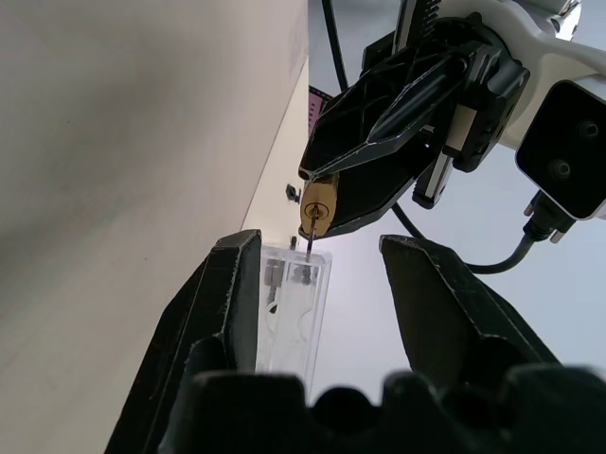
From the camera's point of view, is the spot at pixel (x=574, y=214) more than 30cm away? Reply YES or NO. NO
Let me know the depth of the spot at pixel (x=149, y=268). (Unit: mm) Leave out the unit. 211
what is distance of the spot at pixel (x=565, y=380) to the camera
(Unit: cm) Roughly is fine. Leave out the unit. 5
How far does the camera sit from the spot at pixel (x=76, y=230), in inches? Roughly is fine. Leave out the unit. 6
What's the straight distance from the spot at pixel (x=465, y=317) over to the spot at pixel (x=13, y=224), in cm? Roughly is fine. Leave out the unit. 14
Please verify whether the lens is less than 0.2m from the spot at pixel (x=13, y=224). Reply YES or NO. YES
